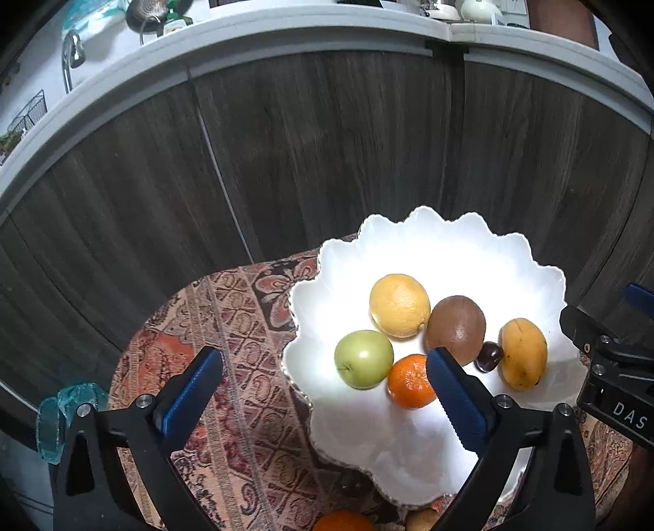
whats closer to the camera the spot at pixel (x=430, y=411) or the spot at pixel (x=405, y=199) The spot at pixel (x=430, y=411)
Camera distance of the spot at pixel (x=373, y=97)? Answer in cm. 31.9 cm
what depth is the spot at pixel (x=188, y=333) at
Answer in cm. 26.7 cm
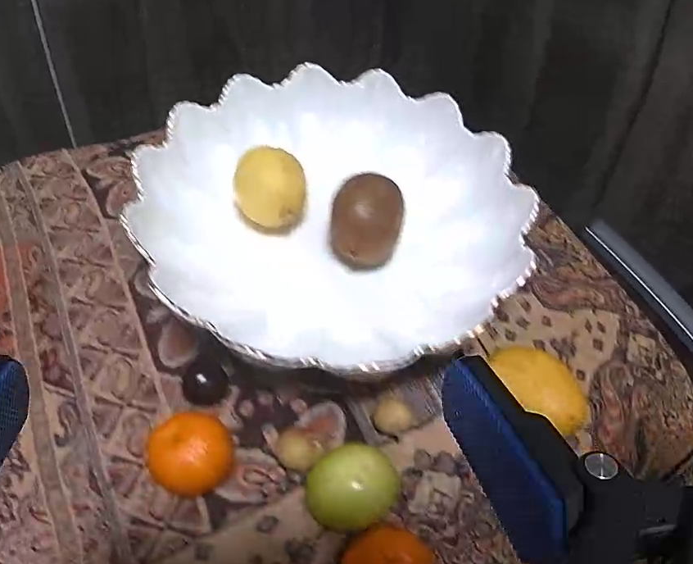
whats closer to the camera the spot at pixel (x=276, y=527) or the spot at pixel (x=350, y=28) The spot at pixel (x=276, y=527)
Camera distance of the spot at pixel (x=616, y=63)? Answer in cm. 39.2 cm
what depth is the spot at pixel (x=500, y=149) at
Answer in cm. 37.1 cm
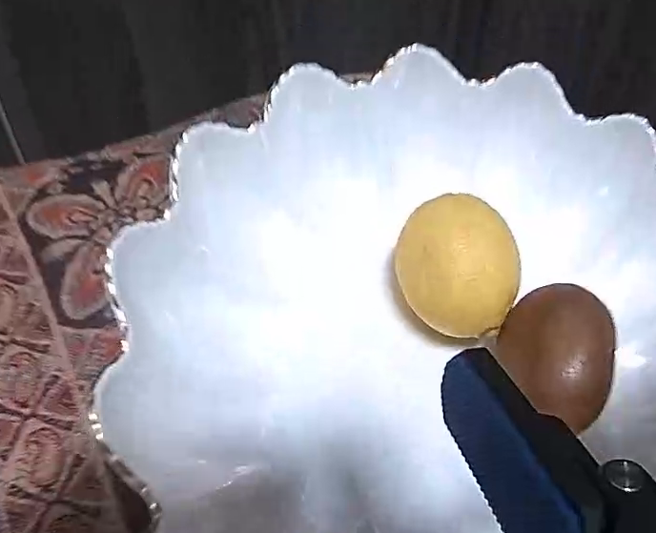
whats closer to the camera the spot at pixel (x=132, y=427) or the spot at pixel (x=50, y=490) The spot at pixel (x=132, y=427)
Camera distance of the spot at pixel (x=54, y=215)? Answer in cm. 28.7 cm
what depth is the spot at pixel (x=206, y=450) at
Answer in cm. 20.9 cm
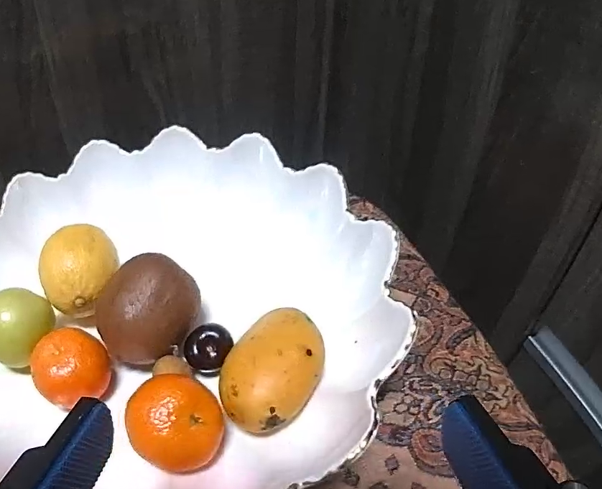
whats closer to the camera the spot at pixel (x=49, y=74) or the spot at pixel (x=238, y=451) The spot at pixel (x=238, y=451)
Camera distance of the spot at pixel (x=32, y=59)? Answer in cm. 36.7 cm
what depth is the spot at pixel (x=546, y=51) at
Answer in cm. 25.8 cm
